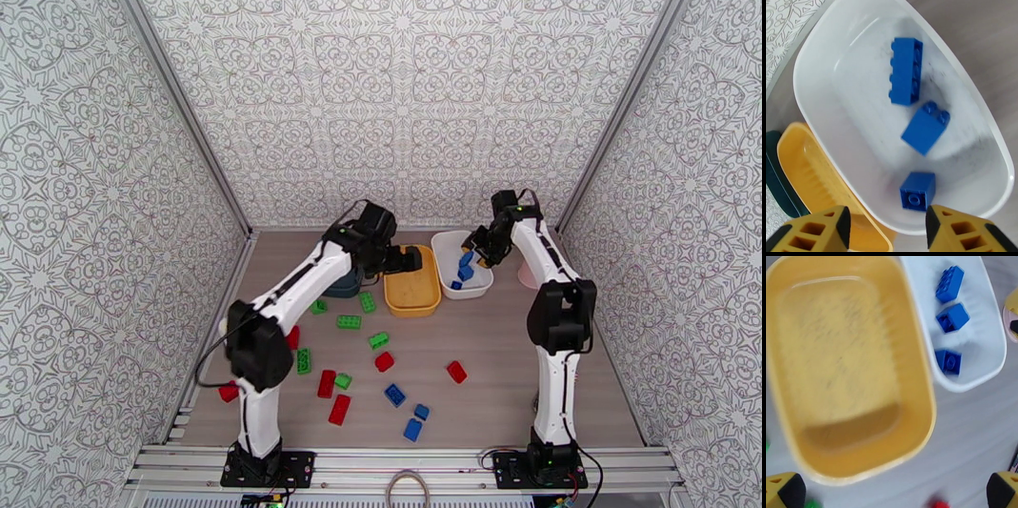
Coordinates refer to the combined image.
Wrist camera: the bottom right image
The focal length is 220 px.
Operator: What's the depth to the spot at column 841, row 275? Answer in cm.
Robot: 24.7 centimeters
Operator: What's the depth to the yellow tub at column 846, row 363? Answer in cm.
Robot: 26.1 centimeters
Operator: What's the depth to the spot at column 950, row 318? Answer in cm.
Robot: 30.3 centimeters
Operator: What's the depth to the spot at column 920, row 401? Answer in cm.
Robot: 25.6 centimeters
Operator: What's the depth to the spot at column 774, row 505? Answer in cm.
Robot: 6.3 centimeters
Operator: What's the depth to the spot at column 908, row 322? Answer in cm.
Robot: 24.3 centimeters
